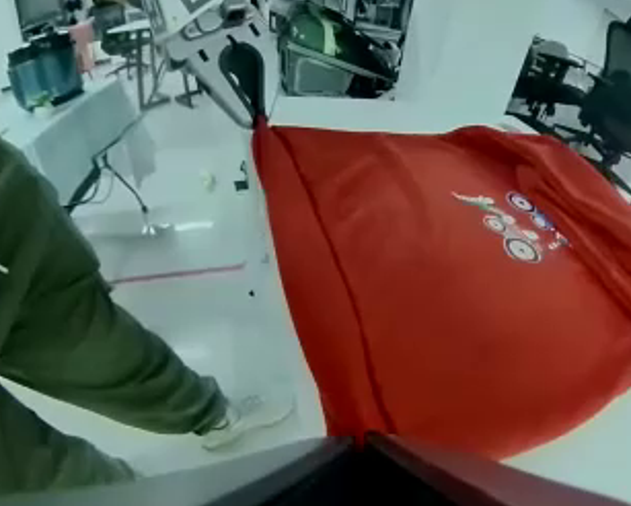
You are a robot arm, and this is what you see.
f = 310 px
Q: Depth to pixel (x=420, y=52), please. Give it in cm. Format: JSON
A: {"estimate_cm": 72.6}
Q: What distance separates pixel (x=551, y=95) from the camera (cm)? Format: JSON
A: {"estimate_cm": 160.1}
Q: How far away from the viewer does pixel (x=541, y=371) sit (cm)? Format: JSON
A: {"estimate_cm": 16.3}
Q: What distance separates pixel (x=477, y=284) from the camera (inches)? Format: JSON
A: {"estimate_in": 8.2}
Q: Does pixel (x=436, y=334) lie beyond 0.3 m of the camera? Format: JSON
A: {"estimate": false}
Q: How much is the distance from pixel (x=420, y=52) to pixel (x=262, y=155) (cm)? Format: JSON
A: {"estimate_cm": 68.1}
